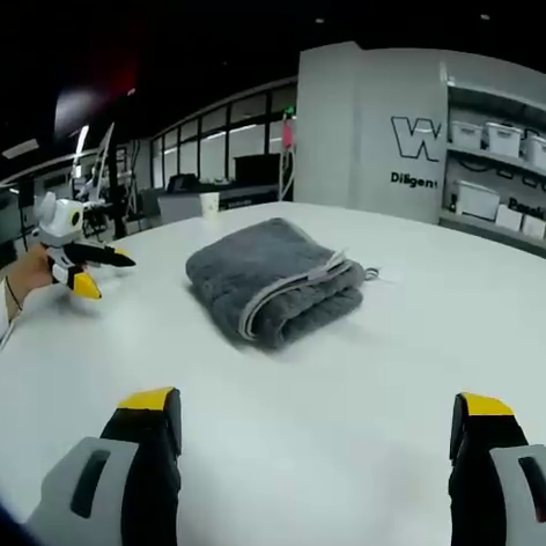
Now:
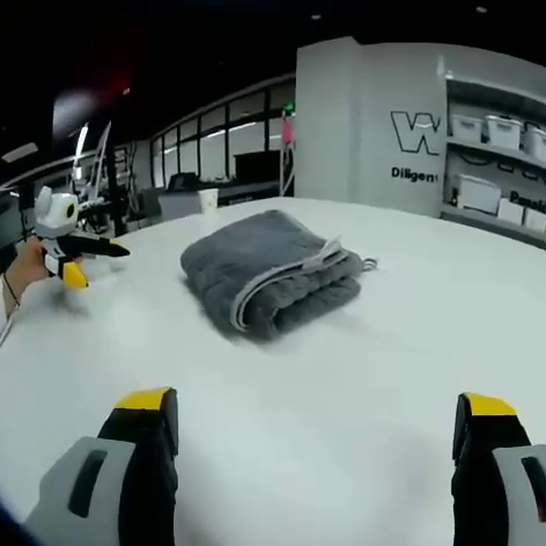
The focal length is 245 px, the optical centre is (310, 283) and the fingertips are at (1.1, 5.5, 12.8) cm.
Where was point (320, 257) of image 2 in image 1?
[325, 269]
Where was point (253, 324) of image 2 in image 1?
[262, 334]
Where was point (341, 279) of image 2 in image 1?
[345, 289]
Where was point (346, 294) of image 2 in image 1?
[349, 303]
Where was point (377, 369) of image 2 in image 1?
[380, 377]
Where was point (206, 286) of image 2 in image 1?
[213, 296]
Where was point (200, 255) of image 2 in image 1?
[206, 263]
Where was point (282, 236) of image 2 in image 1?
[287, 246]
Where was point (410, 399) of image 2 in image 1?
[410, 406]
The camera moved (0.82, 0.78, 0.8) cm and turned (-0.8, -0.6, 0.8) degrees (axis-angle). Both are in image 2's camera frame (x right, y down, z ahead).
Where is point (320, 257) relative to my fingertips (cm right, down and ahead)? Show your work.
In image 1: (325, 269)
Lens distortion: small
Corrected for the turn = (325, 269) rotated by (0.8, 0.6, -0.8) degrees = (327, 265)
Parallax in y = 265 - 257 = 8 px, too small to triangulate
Estimated depth ≈ 25.3 cm
Right of the camera = (x - centre x) · depth / focal length = (320 - 310) · 25.3 / 245 = 1.0 cm
Down from the camera = (y - centre y) · depth / focal length = (257 - 283) · 25.3 / 245 = -2.7 cm
Offset = (right, down, depth) - fingertips = (1.0, -2.7, 25.3) - (1.1, 5.5, 12.8) = (-0.1, -8.2, 12.5) cm
Is that point where the fingertips would close? no
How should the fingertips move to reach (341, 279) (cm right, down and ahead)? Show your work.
In image 1: (345, 289)
Lens distortion: small
Corrected for the turn = (345, 289) rotated by (0.8, 0.6, -0.8) degrees = (348, 285)
Parallax in x = 348 - 341 = 7 px, too small to triangulate
Estimated depth ≈ 27.9 cm
Right of the camera = (x - centre x) · depth / focal length = (341 - 310) · 27.9 / 245 = 3.5 cm
Down from the camera = (y - centre y) · depth / focal length = (279 - 283) · 27.9 / 245 = -0.5 cm
Offset = (right, down, depth) - fingertips = (3.5, -0.5, 27.9) - (1.1, 5.5, 12.8) = (2.4, -6.0, 15.1) cm
Is that point where the fingertips would close? no
